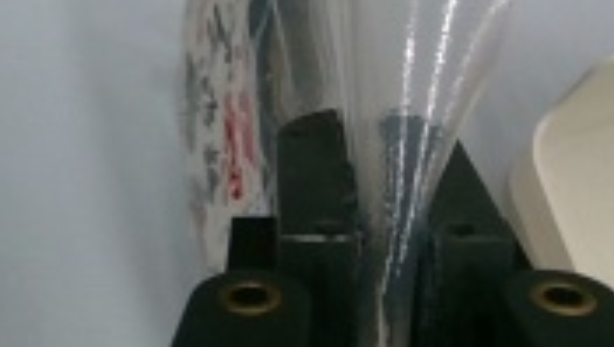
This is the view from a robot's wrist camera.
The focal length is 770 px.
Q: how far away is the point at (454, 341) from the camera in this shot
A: The distance from the camera to the point at (454, 341) comes out to 8.0 centimeters.
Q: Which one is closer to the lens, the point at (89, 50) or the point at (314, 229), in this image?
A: In this photo, of the point at (89, 50) and the point at (314, 229), the one closer to the camera is the point at (314, 229).
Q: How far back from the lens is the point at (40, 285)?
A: Relative to the camera, the point at (40, 285) sits at a depth of 32.4 centimeters.
